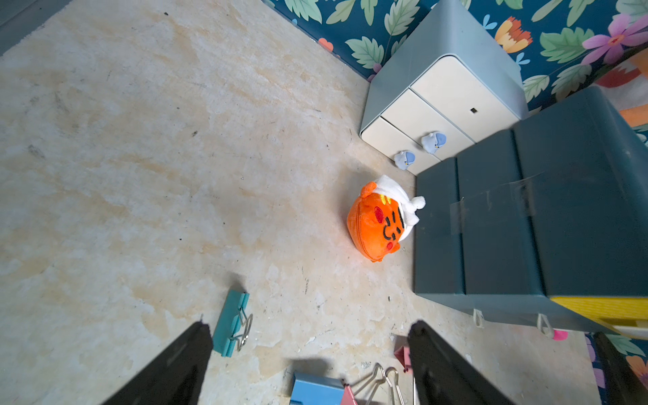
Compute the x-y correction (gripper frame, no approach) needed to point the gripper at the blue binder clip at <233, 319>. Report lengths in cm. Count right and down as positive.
(-7.6, 9.8)

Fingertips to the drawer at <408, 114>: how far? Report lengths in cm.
32.1

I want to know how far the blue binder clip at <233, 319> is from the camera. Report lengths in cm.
21.2

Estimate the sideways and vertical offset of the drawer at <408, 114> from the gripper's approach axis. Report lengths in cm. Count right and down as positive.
(13.7, -4.8)

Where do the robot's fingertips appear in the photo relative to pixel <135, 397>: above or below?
above

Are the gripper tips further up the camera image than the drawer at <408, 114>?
no

